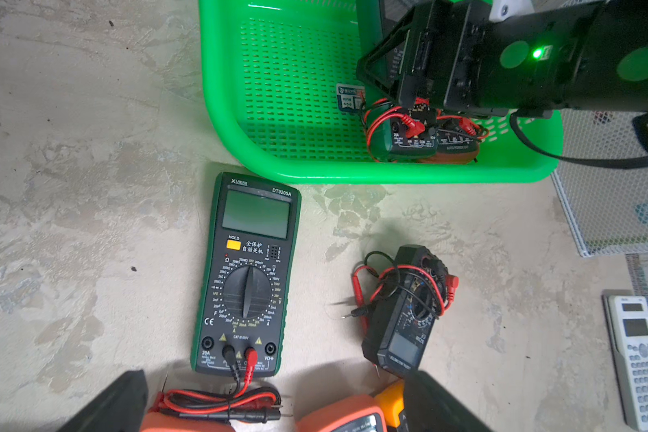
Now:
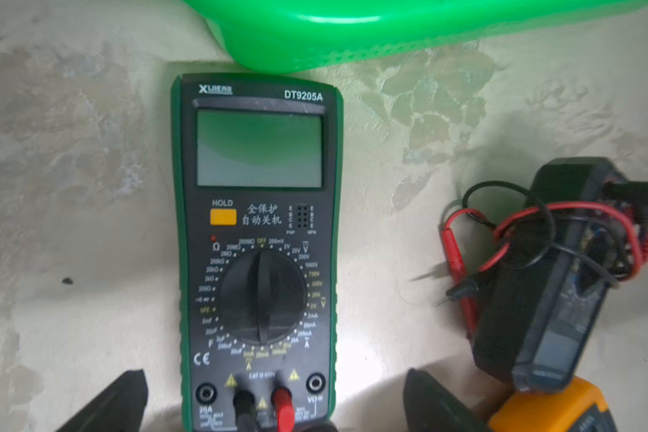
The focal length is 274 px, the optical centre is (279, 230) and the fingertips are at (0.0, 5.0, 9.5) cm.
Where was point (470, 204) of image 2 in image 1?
[368, 263]
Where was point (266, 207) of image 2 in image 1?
[256, 244]
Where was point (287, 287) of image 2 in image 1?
[261, 289]
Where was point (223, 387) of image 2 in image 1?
[218, 340]
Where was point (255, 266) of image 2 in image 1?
[246, 274]
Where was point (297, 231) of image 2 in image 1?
[270, 259]
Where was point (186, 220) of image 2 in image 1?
[214, 243]
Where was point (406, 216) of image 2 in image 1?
[333, 265]
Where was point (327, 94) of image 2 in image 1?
[293, 193]
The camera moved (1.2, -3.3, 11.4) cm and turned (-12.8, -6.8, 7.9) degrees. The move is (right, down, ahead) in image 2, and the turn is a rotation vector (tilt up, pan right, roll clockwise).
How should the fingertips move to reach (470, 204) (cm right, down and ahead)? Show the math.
Same point in image 1: (368, 263)
Lens distortion: small
Without the rotation = (368, 263) rotated by (12.8, 6.8, -7.9) degrees = (406, 186)
Shift in x = 406 − 470 = -64 px
Pixels from centre = 406 − 279 = 127 px
Depth = (focal length × move right − pixels from centre × move ahead) / shift = (274 × 1.2 − 127 × 11.4) / (-64) = (328.8 − 1447.8) / (-64) = -1119 / (-64) = 17.5 cm
Right of the camera = (x − centre x) × depth / focal length = (470 − 279) × 17.5 / 274 = 12.2 cm
Down from the camera = (y − centre y) × depth / focal length = (204 − 230) × 17.5 / 274 = -1.7 cm
From the fingertips = (right, down, depth) − fingertips = (12.2, -1.7, 17.5) − (0.0, 5.0, 9.5) = (12.2, -6.7, 8.0) cm
Would closing now pinch that exact spot? no
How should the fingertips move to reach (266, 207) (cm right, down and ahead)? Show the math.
Same point in image 1: (256, 244)
Lens distortion: small, but non-square pixels can throw off triangulation
Estimated depth ≈ 13.2 cm
Right of the camera = (x − centre x) × depth / focal length = (266 − 279) × 13.2 / 274 = -0.6 cm
Down from the camera = (y − centre y) × depth / focal length = (207 − 230) × 13.2 / 274 = -1.1 cm
From the fingertips = (right, down, depth) − fingertips = (-0.6, -1.1, 13.2) − (0.0, 5.0, 9.5) = (-0.6, -6.1, 3.7) cm
Would closing now pinch that exact spot? no
